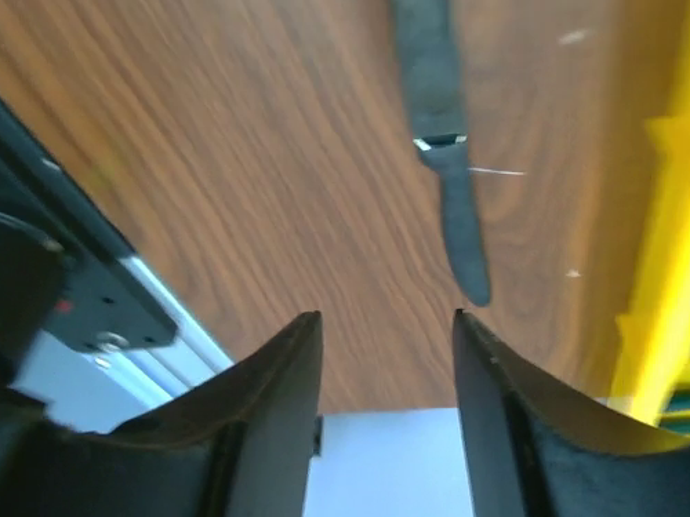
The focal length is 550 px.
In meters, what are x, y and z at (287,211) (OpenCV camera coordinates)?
(-0.025, -0.021, 0.247)

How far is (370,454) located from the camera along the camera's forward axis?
17.88 inches

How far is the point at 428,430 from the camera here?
0.450 metres

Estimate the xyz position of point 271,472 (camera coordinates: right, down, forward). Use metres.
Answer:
(-0.011, 0.032, 0.082)

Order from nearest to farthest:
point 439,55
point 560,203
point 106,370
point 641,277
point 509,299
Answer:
point 439,55, point 560,203, point 641,277, point 509,299, point 106,370

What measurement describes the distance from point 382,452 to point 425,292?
0.217m

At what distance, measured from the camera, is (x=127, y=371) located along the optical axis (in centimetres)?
38.9

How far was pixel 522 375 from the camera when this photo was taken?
3.60 inches

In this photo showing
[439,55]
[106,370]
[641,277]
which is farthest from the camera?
[106,370]

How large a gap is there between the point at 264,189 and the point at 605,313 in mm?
195

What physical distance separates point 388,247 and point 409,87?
0.091m

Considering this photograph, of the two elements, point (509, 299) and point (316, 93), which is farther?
point (509, 299)

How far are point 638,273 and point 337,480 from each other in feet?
0.991

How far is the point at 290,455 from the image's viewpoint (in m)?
0.097

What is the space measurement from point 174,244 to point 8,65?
0.337ft

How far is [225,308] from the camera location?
1.039ft

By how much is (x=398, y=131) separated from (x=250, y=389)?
141mm

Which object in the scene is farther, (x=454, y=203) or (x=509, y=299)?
(x=509, y=299)

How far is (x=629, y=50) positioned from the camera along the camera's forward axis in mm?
169

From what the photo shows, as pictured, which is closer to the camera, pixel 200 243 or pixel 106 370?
pixel 200 243

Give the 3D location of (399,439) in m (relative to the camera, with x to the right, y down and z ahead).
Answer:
(0.046, 0.151, 0.453)

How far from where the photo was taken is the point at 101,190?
0.248 m

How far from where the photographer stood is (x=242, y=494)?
2.63 inches
